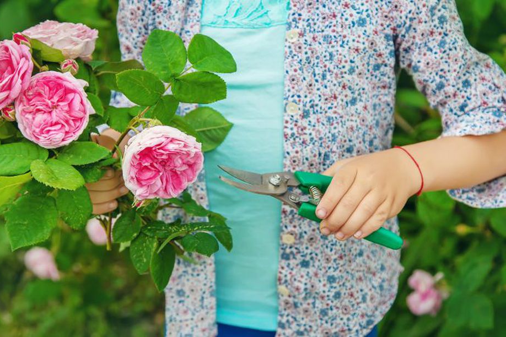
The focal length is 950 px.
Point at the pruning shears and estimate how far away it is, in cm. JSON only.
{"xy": [298, 200], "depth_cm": 89.9}
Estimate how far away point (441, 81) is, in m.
0.94
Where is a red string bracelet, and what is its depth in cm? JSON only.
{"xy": [416, 166], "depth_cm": 91.2}
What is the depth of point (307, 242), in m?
0.99
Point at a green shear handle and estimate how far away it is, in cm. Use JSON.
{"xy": [311, 210], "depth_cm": 87.2}
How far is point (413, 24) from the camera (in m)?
0.93
